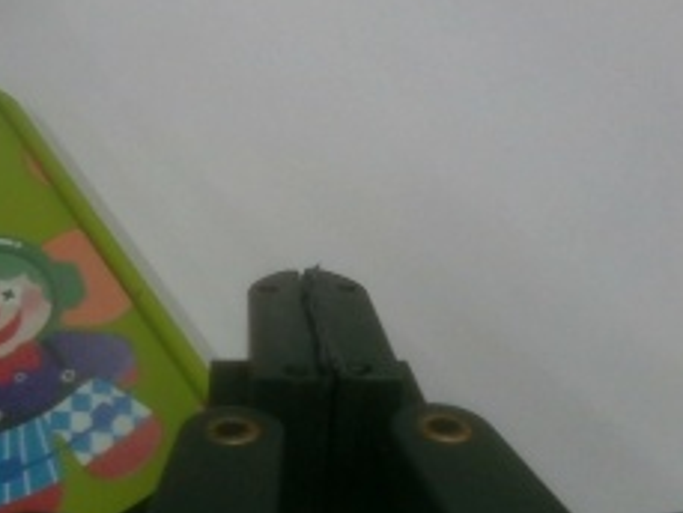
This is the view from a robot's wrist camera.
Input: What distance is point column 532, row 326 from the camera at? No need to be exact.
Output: 19 cm.
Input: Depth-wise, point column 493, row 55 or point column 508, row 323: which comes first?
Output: Point column 508, row 323.
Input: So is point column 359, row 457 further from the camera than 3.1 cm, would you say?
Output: Yes.
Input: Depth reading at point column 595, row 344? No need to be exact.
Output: 19 cm.
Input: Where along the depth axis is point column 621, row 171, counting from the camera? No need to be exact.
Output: 23 cm.
